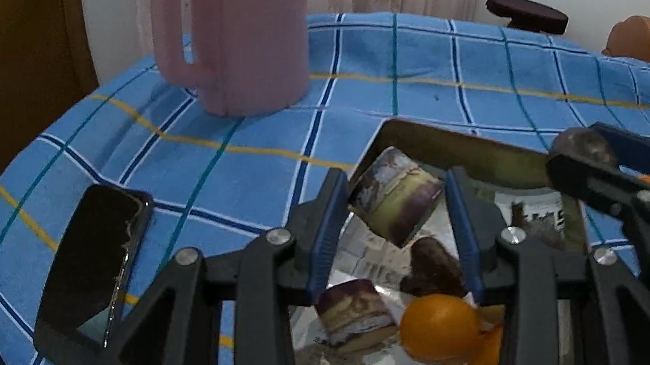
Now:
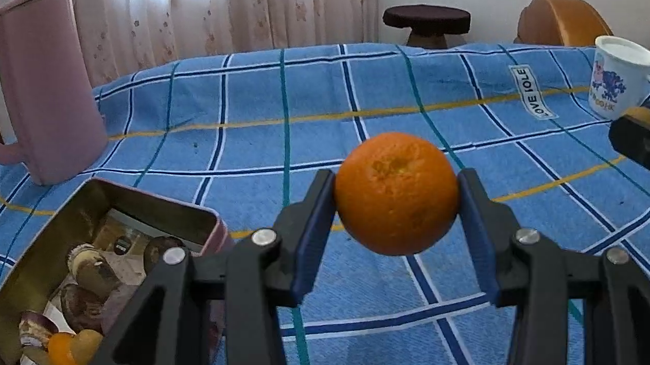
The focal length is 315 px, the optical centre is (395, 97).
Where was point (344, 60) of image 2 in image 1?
[553, 50]
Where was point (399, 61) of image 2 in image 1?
[591, 61]
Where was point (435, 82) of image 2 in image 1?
[613, 84]
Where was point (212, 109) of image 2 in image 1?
[444, 67]
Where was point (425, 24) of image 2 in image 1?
[527, 19]
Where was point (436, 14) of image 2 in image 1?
[539, 11]
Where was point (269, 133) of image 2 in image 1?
[504, 99]
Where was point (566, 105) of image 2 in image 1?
out of view
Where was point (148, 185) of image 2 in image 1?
hidden
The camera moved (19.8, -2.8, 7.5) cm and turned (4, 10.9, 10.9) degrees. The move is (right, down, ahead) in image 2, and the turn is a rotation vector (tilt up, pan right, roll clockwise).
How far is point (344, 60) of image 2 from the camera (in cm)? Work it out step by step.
Match in image 1: (553, 50)
Lens distortion: too large to triangulate
Depth ~ 38.4 cm
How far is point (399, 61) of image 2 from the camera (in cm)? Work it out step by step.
Match in image 1: (591, 61)
Lens distortion: too large to triangulate
Depth ~ 38.9 cm
